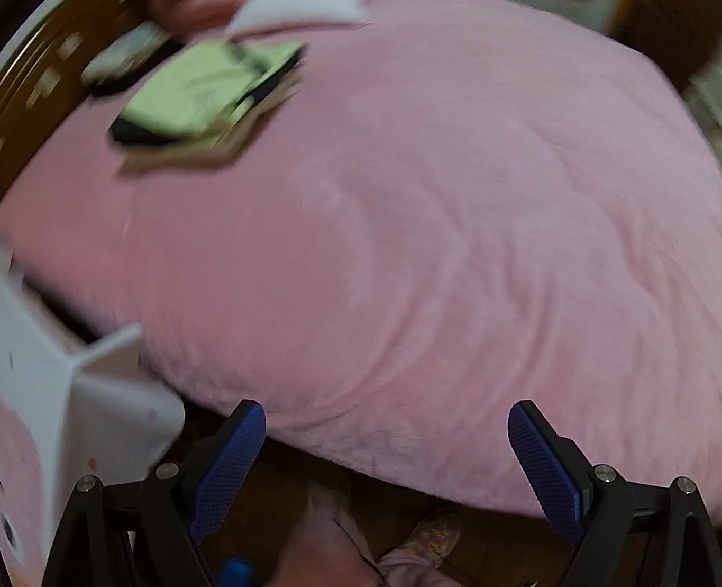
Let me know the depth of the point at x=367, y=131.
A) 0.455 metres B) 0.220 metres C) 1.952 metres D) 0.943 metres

A)

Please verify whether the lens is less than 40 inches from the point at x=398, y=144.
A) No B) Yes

B)

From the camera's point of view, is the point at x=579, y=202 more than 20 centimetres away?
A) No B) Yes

B)

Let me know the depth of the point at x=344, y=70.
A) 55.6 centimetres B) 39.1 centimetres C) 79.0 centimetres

A)

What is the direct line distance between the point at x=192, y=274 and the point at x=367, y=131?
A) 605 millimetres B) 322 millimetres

B)

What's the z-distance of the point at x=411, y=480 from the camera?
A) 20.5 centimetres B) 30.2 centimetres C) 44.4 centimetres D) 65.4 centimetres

B)

